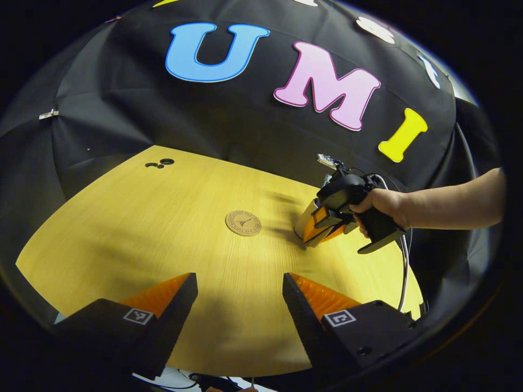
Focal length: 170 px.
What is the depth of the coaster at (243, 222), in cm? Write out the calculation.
Actual size ~ 9.0 cm
Edge pixels: (226, 217), (260, 229)
Size in the image = sqrt((260 - 226)**2 + (229 - 217)**2) = 36 px
Distance from the camera = focal length * actual size / size in the image = 170 * 9.0 / 36 = 42.5 cm
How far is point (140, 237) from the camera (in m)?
0.292
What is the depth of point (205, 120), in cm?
55.2
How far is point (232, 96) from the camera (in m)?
0.474
